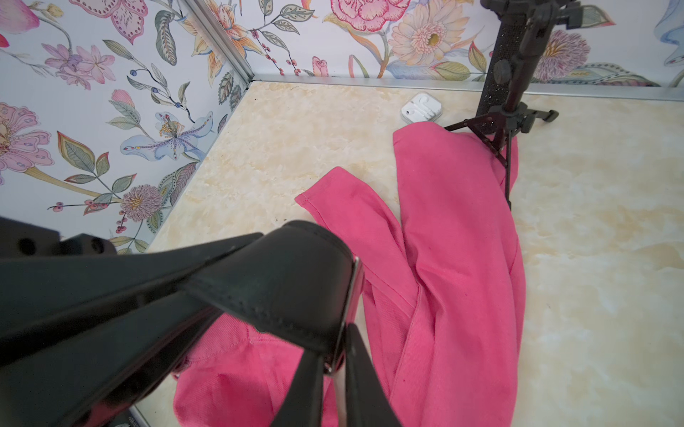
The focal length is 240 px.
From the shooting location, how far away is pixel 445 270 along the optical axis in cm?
31.3

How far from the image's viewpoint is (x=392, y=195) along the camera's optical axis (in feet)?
1.315

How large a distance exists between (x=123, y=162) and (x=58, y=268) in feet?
2.139

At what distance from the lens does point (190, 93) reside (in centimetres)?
64.6

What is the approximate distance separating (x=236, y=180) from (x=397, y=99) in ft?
1.281

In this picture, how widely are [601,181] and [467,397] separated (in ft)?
1.018

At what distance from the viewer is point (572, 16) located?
200 millimetres

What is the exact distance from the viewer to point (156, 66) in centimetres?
56.6

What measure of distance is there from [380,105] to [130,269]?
1.615ft

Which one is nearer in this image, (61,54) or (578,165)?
(578,165)

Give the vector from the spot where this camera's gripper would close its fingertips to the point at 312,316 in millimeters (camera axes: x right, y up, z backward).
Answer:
(-7, 19, 22)

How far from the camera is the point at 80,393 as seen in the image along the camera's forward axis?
0.189ft

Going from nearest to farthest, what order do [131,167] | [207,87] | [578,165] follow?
[578,165]
[131,167]
[207,87]

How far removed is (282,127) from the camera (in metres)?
0.572

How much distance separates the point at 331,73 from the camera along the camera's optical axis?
0.599 m

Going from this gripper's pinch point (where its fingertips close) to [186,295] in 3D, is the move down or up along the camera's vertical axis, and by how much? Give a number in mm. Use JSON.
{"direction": "up", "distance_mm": 24}

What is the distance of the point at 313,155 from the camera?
50.2cm

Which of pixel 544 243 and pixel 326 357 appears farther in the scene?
pixel 544 243

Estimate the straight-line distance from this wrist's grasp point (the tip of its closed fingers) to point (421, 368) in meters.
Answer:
0.221

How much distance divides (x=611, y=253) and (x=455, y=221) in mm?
170

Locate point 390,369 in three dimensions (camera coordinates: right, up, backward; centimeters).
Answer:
(6.9, -18.8, -29.2)

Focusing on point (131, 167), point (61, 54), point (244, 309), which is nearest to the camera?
point (244, 309)

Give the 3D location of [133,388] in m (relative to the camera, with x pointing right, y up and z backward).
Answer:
(-0.075, -0.064, -0.089)

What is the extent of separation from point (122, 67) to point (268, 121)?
0.316 metres

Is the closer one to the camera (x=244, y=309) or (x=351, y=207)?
(x=244, y=309)

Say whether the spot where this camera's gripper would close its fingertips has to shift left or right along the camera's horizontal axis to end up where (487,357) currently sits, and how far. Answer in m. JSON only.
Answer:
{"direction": "right", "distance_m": 0.167}

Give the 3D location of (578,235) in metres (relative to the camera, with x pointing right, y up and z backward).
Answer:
(0.305, -0.036, -0.298)
